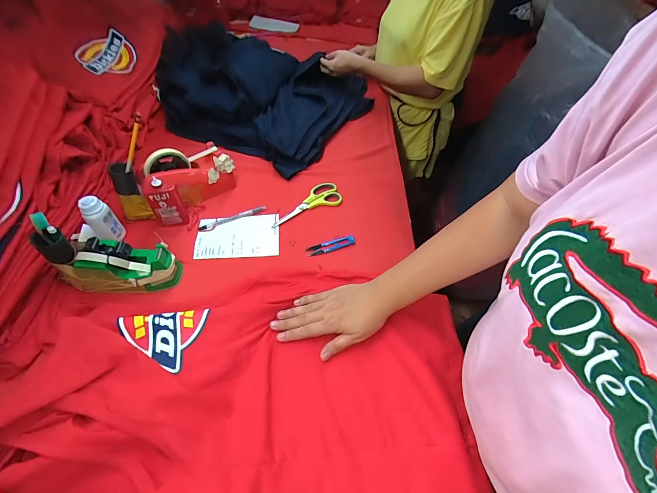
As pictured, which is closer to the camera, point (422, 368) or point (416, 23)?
point (422, 368)

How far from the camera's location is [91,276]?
52.2cm

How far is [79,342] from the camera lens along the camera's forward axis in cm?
42.9

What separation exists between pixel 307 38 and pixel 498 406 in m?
1.387

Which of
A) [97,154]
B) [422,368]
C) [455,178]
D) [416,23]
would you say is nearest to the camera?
[422,368]

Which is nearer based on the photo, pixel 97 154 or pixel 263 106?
pixel 97 154

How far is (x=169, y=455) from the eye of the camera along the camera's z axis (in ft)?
1.267

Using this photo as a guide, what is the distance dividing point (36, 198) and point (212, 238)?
300 mm

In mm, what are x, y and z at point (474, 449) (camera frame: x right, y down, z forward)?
(197, 274, 422)

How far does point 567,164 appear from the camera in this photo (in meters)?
0.276

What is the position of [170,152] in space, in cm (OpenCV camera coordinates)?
(-31.4, -18.8, 62.3)

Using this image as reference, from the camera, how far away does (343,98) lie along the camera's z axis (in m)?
0.945

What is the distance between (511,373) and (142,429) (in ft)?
1.397

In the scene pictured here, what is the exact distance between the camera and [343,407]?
0.449 meters

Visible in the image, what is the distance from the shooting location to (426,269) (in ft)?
1.501

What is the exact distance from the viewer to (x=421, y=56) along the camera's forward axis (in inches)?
35.45

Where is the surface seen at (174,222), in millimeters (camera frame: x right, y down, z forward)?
(-319, -49, 650)

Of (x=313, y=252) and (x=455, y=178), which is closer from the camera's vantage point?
(x=313, y=252)

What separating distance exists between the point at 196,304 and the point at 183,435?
19.9 centimetres

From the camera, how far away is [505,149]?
0.944 metres

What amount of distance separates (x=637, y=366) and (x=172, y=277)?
0.593 metres

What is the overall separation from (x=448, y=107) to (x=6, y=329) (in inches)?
48.89

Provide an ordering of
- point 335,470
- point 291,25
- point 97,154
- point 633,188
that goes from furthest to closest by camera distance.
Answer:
point 291,25 > point 97,154 > point 335,470 > point 633,188
